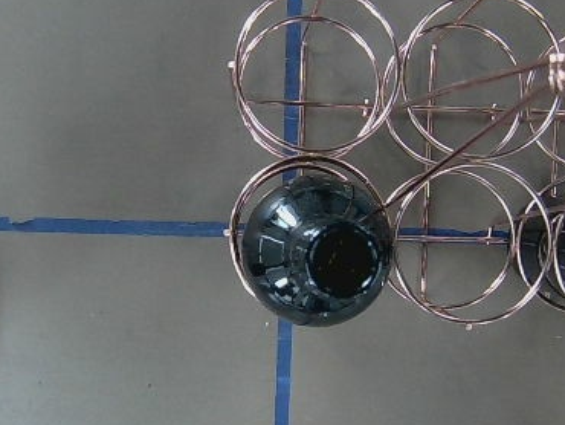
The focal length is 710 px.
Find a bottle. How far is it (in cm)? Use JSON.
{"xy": [316, 243], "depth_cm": 23.2}
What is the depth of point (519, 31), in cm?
48.0
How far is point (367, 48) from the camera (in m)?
0.452
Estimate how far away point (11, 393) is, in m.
0.487
